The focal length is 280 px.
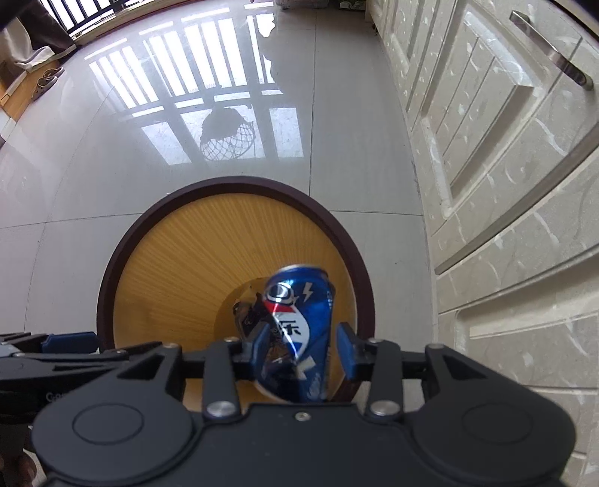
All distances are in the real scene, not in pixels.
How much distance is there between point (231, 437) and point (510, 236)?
10.79 inches

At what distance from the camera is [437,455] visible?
3.9cm

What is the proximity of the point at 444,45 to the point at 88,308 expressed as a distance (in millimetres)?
846

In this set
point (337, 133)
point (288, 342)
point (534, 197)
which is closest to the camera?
point (288, 342)

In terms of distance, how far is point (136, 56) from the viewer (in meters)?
0.836

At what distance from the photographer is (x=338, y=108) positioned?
0.622 metres

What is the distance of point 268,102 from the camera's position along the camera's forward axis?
640 mm

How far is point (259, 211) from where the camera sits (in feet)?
0.900

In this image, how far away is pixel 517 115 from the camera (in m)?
0.176

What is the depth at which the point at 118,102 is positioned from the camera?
71.5cm

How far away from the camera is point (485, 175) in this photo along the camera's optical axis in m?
0.251

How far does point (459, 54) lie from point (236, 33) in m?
0.965

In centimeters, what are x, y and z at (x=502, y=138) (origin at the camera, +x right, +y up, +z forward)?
(19.6, 12.2, 20.9)

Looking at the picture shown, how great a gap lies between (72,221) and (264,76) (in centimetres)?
68.8

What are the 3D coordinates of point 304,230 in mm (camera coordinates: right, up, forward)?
(-2, 27, 258)

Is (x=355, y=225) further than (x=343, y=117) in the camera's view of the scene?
No

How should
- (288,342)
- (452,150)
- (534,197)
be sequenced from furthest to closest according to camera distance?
1. (452,150)
2. (534,197)
3. (288,342)

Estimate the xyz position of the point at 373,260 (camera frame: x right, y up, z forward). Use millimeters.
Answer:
(121, -1, 493)

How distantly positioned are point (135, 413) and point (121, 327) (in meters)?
0.233

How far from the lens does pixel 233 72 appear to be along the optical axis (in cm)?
70.2

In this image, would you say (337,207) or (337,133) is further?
(337,133)

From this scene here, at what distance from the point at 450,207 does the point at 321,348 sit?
12.59 inches

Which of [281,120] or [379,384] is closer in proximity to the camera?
[379,384]
